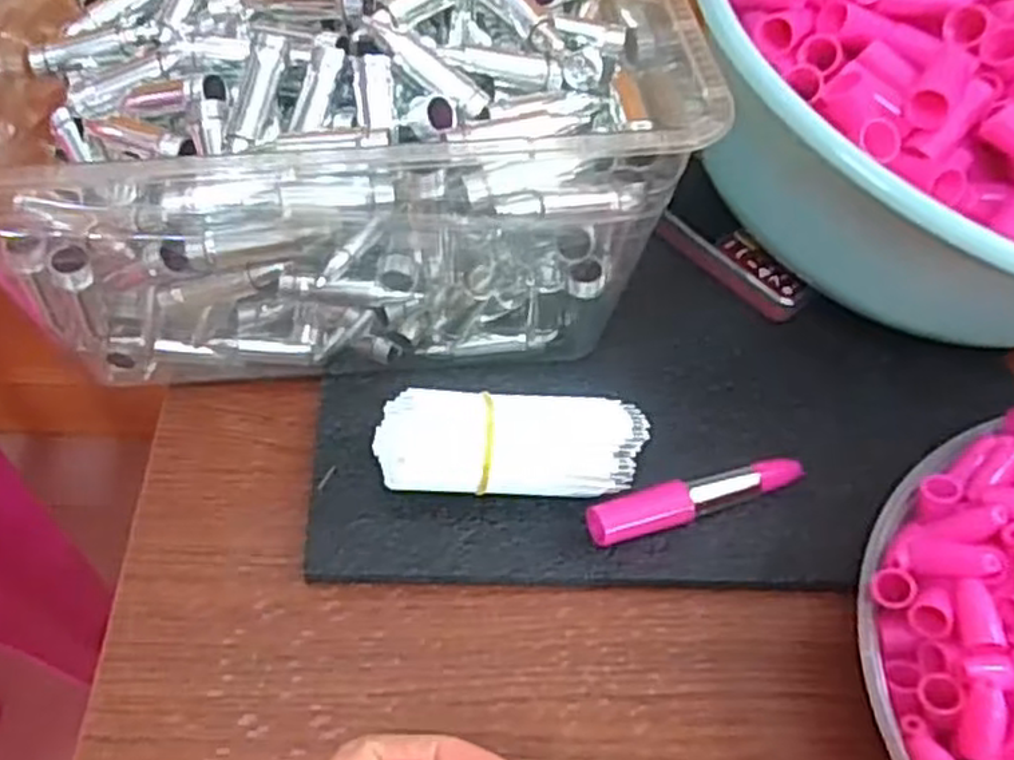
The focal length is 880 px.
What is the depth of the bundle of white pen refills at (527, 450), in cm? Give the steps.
Opposite edges: (373, 436), (644, 448)
Physical span: about 11.6 cm
Span in the image = sqrt((644 - 373)^2 + (448 - 436)^2) = 271 px
Distance = focal length * physical span / span in the image = 880 * 11.6 / 271 = 37.7 cm
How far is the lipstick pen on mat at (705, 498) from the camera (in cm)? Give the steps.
Opposite edges: (586, 529), (802, 468)
Physical span: about 9.7 cm
Span in the image = sqrt((802 - 586)^2 + (529 - 468)^2) = 224 px
Distance = focal length * physical span / span in the image = 880 * 9.7 / 224 = 38.1 cm
